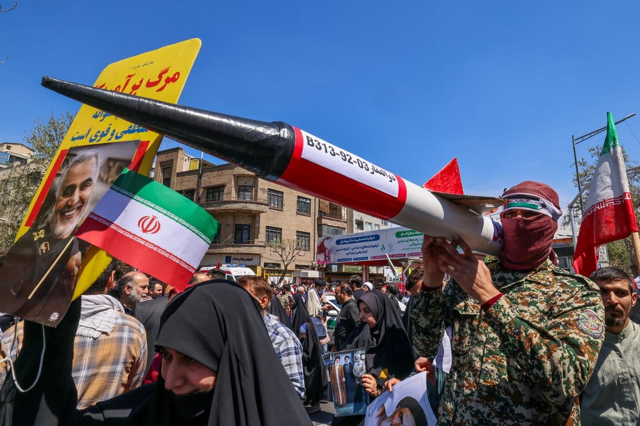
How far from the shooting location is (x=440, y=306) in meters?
2.15

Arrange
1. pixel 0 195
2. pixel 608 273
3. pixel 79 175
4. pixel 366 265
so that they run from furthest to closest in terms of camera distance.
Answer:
pixel 366 265 → pixel 0 195 → pixel 608 273 → pixel 79 175

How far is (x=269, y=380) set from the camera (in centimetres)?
145

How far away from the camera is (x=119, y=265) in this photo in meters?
16.3

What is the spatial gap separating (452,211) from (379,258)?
22719mm

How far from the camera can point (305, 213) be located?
41887 millimetres

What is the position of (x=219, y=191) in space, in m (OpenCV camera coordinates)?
(-10.42, -2.25, 39.30)

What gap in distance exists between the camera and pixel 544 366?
153cm

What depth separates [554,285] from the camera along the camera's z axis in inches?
74.9

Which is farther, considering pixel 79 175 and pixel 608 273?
pixel 608 273

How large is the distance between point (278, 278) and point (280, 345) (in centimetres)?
2541

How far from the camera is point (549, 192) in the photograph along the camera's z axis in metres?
2.05

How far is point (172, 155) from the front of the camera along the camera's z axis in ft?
134

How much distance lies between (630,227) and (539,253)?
153 centimetres

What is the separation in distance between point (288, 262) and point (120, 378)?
118ft

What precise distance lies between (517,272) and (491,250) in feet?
0.57

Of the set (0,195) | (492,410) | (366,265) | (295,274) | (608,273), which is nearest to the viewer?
(492,410)

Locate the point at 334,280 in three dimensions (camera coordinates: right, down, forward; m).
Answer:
(1.34, 6.18, 34.69)

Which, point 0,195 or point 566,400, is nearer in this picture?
point 566,400

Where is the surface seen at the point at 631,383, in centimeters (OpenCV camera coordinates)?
(220, 120, 272)

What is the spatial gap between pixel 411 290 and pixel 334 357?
1.70 metres

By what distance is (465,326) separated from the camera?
2.01 meters

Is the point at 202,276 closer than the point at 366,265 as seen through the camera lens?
Yes
